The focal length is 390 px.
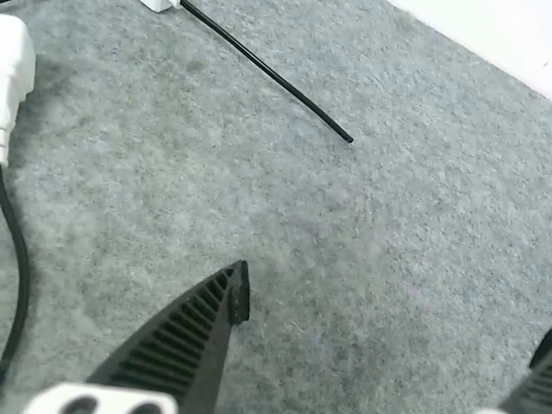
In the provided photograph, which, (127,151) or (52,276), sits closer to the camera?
(52,276)

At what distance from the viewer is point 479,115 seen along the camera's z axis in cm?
31.2

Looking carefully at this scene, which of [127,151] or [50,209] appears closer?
[50,209]

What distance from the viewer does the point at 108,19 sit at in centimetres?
21.3

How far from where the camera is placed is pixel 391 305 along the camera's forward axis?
20.1cm

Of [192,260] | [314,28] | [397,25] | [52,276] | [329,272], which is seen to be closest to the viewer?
[52,276]

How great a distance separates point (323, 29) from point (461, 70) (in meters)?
0.132

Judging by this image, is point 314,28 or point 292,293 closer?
point 292,293

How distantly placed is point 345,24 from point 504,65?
0.565 feet

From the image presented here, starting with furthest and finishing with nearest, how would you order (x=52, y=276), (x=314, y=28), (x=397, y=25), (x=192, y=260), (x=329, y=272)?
(x=397, y=25) → (x=314, y=28) → (x=329, y=272) → (x=192, y=260) → (x=52, y=276)

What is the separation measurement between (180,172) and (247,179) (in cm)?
3.3

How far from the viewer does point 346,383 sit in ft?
0.570

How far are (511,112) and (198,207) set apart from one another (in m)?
0.288

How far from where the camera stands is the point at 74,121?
0.588 ft

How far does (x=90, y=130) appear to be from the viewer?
0.180 m

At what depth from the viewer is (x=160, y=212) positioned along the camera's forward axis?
175mm

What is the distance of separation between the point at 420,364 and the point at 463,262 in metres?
0.073

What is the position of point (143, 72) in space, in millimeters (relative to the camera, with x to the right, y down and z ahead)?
(-74, -72, 206)

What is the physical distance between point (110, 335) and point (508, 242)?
0.241 m

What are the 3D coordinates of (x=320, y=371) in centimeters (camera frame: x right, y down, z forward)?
(1.6, 7.2, 17.2)

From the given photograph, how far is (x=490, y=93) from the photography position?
1.095ft

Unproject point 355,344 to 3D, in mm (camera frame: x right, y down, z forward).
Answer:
(34, 64, 184)

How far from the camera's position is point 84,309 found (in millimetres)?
147
